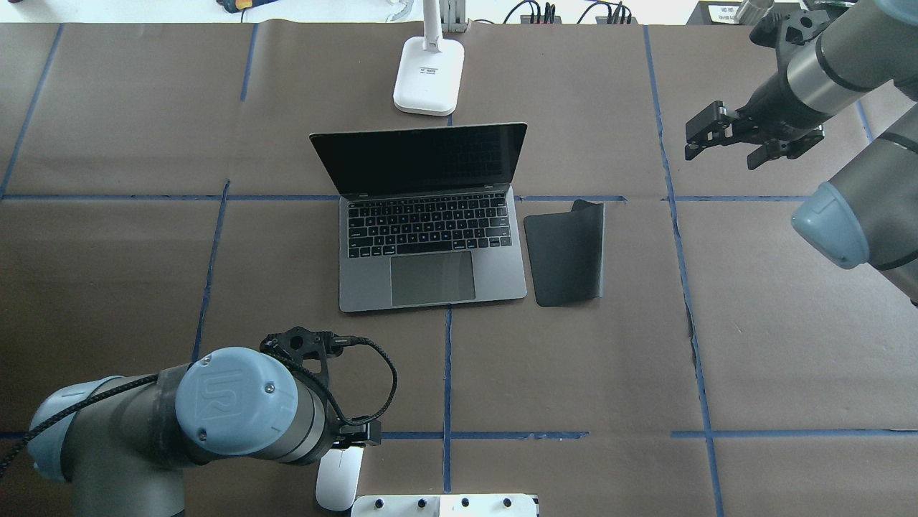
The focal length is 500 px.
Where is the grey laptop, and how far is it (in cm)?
(446, 199), 88.9 cm
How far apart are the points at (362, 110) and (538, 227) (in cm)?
41.0
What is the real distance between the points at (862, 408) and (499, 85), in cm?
81.9
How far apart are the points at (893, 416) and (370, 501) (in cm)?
80.2
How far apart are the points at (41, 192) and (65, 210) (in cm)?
6.0
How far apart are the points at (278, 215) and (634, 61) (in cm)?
75.7
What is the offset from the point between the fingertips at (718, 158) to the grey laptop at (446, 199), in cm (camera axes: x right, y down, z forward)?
-38.1, 3.4, 19.8
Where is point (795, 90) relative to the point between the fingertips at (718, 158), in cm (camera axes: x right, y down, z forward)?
-1.4, -3.3, -18.1
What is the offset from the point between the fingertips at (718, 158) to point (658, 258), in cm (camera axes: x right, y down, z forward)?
-1.7, 13.7, 16.7
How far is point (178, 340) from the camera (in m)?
0.800
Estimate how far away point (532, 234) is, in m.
0.871
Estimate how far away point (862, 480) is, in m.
0.742
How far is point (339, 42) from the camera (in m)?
1.023
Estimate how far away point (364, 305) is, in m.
0.823
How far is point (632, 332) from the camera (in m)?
0.817
